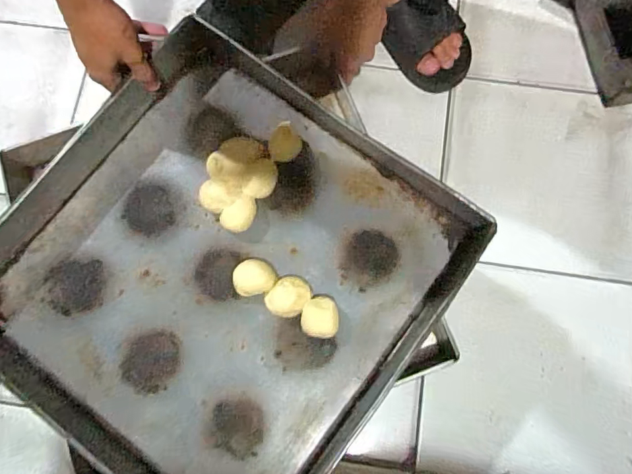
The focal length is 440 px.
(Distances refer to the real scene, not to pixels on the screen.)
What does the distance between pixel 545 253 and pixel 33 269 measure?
2.361 feet

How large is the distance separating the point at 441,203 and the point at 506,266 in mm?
217

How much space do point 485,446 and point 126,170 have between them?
615 millimetres

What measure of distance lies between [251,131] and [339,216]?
0.532 ft

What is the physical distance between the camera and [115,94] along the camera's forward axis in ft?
1.73

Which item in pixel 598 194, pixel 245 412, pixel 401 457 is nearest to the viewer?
pixel 245 412

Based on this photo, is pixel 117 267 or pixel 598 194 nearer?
pixel 117 267

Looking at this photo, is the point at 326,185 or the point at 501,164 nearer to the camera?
the point at 326,185

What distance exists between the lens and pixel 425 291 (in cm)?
52.2

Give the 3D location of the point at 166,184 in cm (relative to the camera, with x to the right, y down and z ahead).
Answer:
(-19.2, -6.7, 55.8)

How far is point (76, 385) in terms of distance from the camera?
1.662 feet

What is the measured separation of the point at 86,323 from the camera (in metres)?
0.53

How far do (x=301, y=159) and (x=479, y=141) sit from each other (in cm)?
32.2

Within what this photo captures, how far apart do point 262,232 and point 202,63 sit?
0.24 metres

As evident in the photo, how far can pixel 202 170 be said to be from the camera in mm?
562

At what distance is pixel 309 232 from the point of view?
54.0 cm

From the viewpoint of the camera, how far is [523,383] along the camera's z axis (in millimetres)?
631

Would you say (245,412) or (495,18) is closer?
(245,412)

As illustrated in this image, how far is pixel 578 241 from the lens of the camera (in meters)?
0.67

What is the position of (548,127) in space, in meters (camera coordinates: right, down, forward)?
(0.378, -0.178, 0.707)

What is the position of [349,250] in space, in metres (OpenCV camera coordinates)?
(0.042, 0.017, 0.536)

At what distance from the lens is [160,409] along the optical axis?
1.652ft

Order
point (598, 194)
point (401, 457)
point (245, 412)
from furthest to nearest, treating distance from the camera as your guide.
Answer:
point (598, 194) → point (401, 457) → point (245, 412)
